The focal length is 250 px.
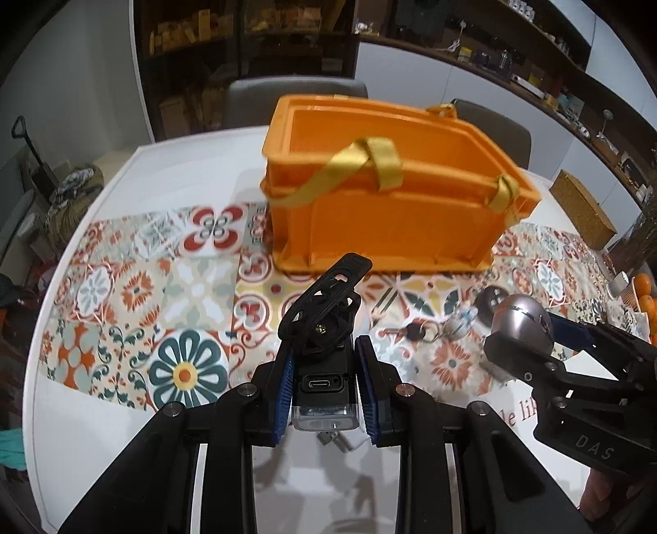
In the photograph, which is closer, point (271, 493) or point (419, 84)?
point (271, 493)

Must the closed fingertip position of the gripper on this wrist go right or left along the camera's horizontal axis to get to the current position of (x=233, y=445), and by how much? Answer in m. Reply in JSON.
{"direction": "left", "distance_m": 0.024}

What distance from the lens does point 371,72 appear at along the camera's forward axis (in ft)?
2.196

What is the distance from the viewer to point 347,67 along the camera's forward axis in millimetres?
704

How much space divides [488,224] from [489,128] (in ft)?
1.892

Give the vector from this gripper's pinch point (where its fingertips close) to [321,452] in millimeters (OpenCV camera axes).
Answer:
(-3, 116, 52)

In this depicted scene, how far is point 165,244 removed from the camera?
0.294 meters

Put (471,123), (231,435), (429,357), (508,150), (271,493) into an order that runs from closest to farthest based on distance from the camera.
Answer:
(231,435) < (271,493) < (429,357) < (471,123) < (508,150)

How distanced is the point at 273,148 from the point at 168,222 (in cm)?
24.5

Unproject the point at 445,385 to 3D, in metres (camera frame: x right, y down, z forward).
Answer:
(0.123, 0.108, 0.222)

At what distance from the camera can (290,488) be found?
0.161 meters

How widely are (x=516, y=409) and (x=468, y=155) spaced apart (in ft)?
1.150

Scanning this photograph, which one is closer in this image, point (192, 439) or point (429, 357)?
point (192, 439)

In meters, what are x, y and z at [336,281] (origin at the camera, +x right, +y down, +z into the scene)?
(0.005, 0.001, 0.107)

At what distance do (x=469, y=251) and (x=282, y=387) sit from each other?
29.3cm

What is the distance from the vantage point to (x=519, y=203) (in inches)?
7.63

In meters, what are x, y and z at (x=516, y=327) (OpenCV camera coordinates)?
(0.109, 0.027, 0.113)

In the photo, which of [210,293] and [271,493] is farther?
[210,293]

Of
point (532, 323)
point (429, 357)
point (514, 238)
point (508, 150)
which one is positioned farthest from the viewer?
point (508, 150)

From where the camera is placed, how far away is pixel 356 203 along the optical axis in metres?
0.203

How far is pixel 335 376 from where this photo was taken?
9.8 cm

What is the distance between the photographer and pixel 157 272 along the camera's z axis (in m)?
0.269

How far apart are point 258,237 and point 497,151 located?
338 mm

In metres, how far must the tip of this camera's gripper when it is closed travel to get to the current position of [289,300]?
0.139

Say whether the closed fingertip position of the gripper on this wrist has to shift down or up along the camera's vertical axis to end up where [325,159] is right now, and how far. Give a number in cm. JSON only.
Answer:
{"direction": "up", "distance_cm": 11.8}

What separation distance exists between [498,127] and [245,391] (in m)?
0.871

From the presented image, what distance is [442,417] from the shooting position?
0.068m
